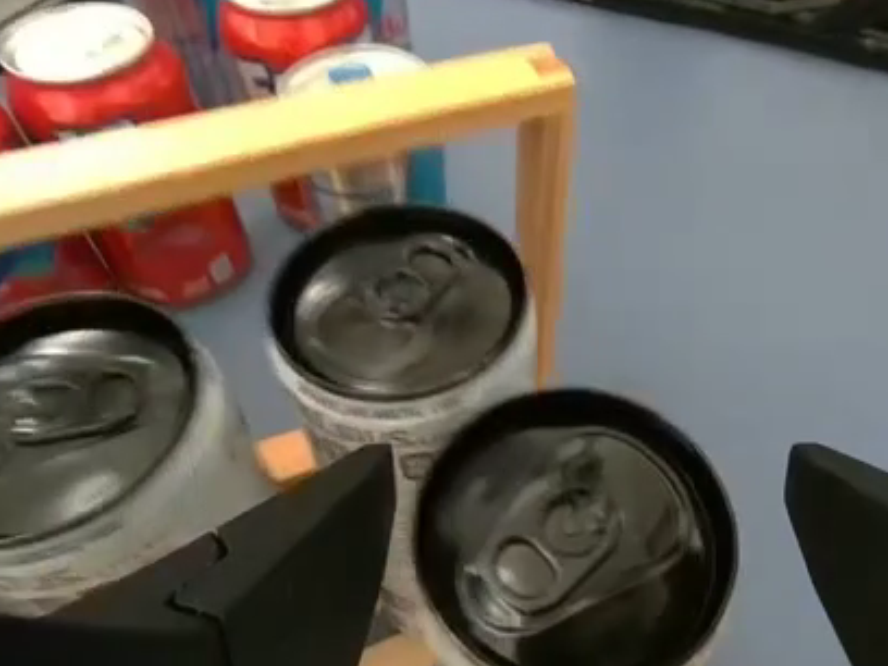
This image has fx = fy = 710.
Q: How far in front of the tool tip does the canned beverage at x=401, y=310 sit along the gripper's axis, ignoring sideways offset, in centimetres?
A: About 3.8 cm.
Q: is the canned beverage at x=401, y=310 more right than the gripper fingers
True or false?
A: False.
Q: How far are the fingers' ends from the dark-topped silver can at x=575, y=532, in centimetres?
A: About 0.9 cm.
